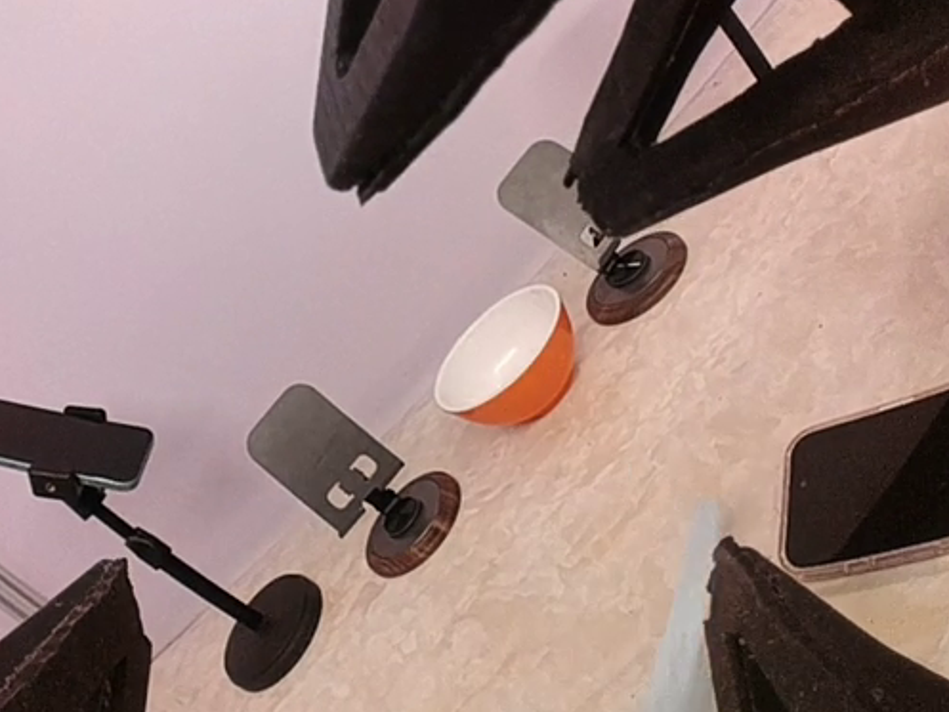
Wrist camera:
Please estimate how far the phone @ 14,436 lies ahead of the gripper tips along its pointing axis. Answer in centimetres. 26.4 cm
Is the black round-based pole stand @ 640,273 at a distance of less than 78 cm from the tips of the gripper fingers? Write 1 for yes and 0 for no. 1
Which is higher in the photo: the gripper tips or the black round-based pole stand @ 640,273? the black round-based pole stand @ 640,273
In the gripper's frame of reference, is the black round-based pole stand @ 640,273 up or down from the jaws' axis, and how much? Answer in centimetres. down by 13.4 cm
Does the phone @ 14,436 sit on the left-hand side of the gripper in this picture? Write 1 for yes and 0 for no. 1
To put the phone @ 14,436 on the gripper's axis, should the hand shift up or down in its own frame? down
